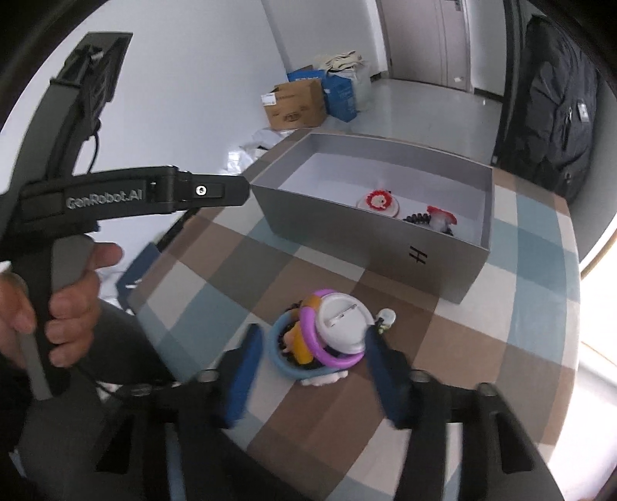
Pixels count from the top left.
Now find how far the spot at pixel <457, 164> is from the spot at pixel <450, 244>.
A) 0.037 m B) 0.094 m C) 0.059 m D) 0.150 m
B

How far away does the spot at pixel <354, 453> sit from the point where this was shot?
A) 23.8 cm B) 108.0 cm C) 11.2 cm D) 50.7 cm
C

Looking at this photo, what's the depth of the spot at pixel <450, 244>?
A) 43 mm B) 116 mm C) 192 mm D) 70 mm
B

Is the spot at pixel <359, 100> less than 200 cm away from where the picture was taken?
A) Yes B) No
A

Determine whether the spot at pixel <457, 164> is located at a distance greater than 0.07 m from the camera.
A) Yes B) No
A

